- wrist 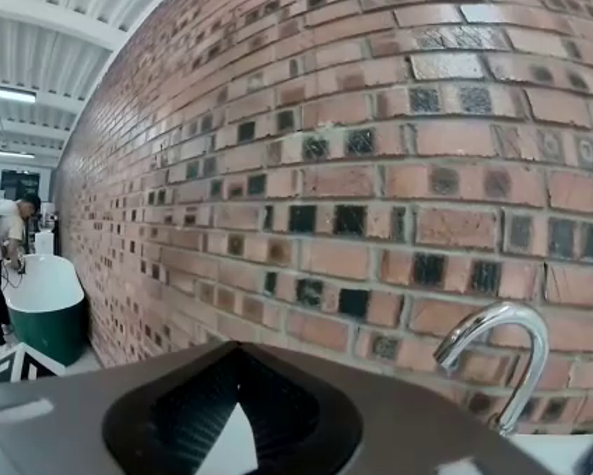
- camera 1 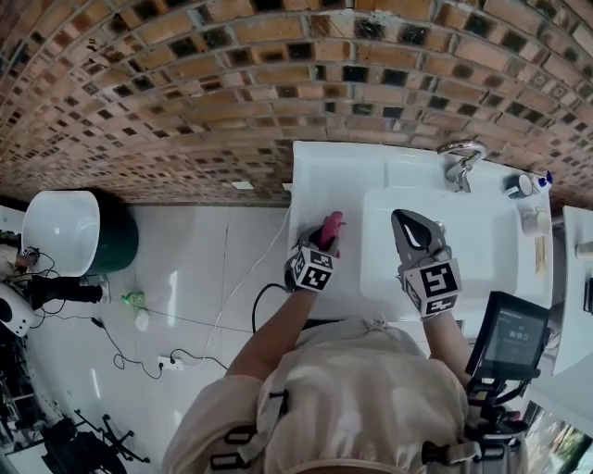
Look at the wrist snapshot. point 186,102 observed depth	20.0 inches
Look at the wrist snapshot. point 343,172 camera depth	13.1 inches
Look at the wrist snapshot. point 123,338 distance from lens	28.8 inches
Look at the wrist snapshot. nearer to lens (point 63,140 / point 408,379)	point 408,379
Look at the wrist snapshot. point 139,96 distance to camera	26.7 inches
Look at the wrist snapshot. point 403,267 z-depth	11.7 inches
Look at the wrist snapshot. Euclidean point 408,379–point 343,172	13.0 inches
